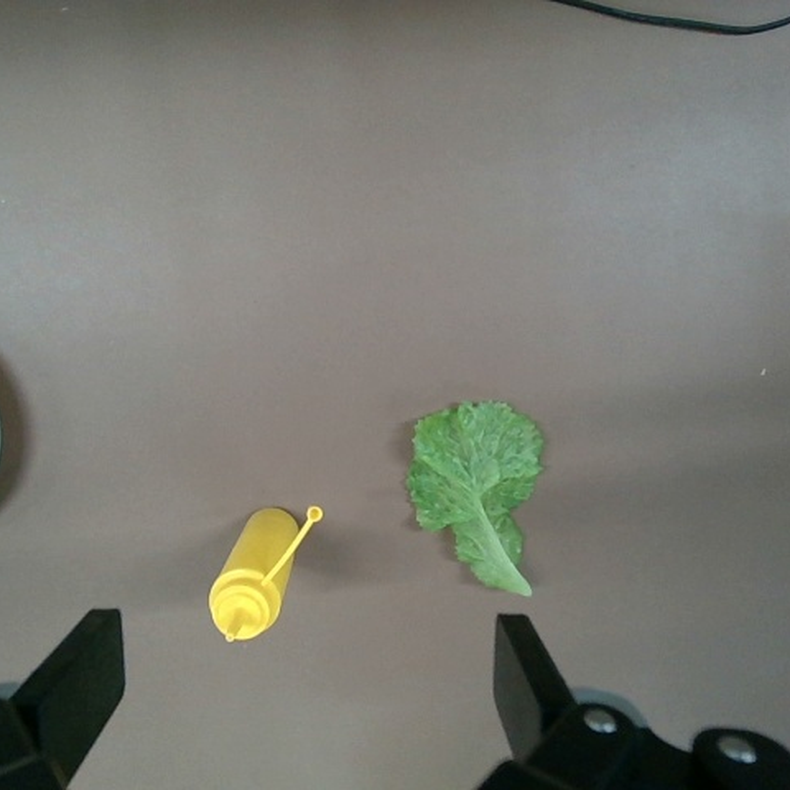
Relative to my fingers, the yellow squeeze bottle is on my left.
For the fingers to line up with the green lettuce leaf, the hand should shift 11.4cm to the right.
